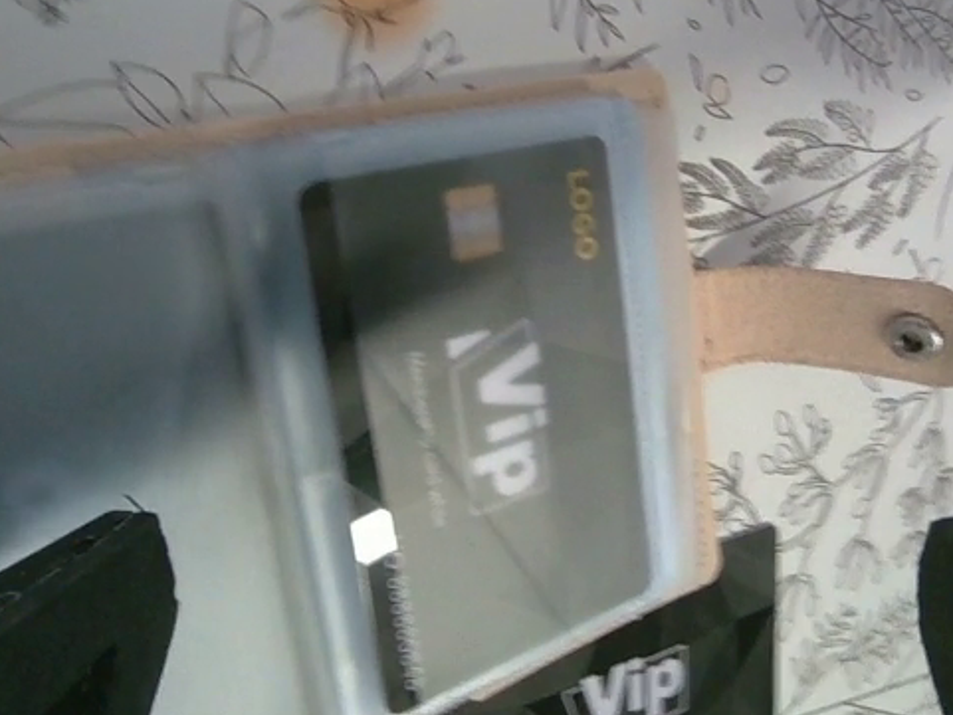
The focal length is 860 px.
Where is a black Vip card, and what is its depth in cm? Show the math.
Location: (462, 250)
Edge pixels: (449, 161), (530, 647)
Span in pixels = √((530 - 449)² + (647 - 161)²) = 493 px
Actual span ≈ 8.4 cm
Depth = focal length · actual span / span in pixels = 860 · 8.4 / 493 = 14.7 cm
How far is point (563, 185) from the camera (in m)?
0.142
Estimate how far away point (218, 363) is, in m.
0.118
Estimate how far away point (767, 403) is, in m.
0.187
